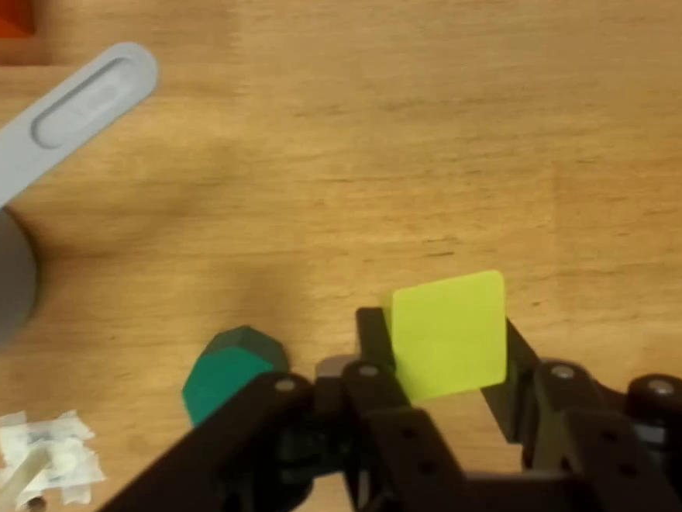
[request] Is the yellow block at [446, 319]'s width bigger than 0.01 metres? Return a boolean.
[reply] True
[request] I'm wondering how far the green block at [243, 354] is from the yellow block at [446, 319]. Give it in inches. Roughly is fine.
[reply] About 4 inches.
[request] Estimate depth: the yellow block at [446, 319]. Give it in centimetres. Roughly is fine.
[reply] About 14 centimetres.
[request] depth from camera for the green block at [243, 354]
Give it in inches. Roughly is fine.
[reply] About 8 inches.
